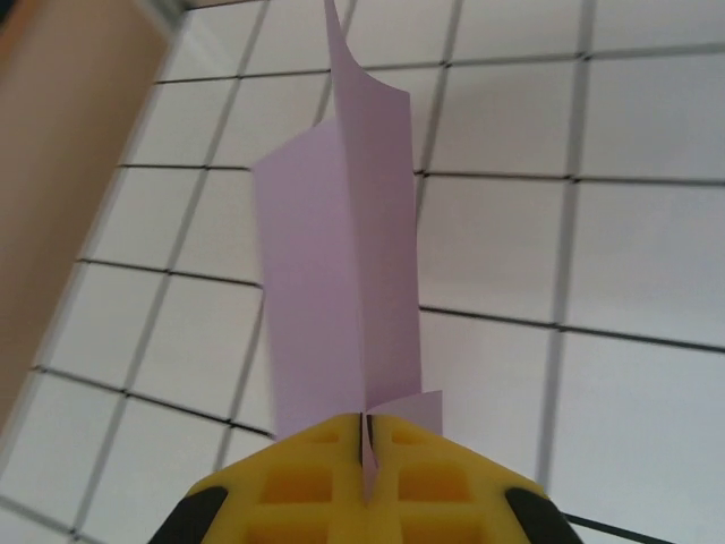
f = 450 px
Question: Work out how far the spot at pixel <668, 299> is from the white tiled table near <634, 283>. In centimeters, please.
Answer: 1.9 centimeters

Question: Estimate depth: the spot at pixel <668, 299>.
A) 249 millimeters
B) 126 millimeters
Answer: A)

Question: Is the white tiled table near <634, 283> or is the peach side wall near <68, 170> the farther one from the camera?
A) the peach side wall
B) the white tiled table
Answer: A)

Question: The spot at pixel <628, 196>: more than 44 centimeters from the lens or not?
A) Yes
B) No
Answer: B)

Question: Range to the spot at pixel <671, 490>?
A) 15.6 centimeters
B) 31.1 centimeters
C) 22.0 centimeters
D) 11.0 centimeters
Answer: C)

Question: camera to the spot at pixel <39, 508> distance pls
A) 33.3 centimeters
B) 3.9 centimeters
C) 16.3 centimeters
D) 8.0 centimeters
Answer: A)

